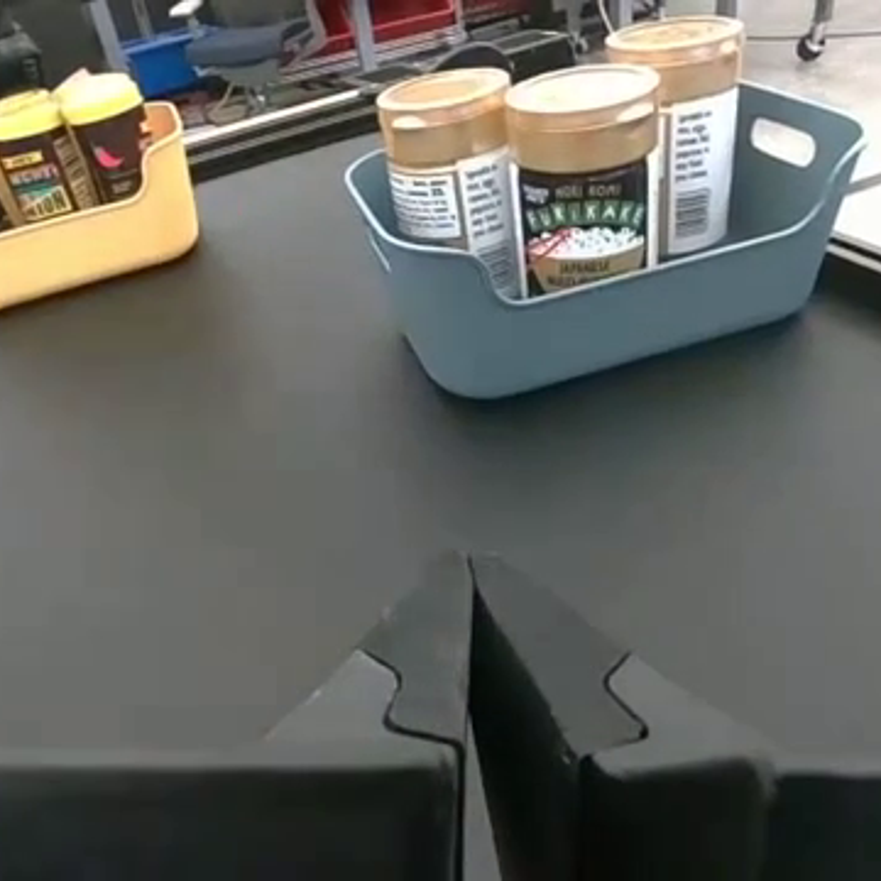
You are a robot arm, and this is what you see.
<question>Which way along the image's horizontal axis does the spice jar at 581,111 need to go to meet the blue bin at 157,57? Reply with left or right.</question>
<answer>Left</answer>
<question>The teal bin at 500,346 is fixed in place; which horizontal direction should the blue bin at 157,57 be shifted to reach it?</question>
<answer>Right</answer>
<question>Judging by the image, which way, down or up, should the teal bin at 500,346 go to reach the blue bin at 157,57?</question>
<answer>Up</answer>
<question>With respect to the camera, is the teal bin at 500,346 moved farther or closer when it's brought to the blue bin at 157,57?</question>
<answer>Farther</answer>
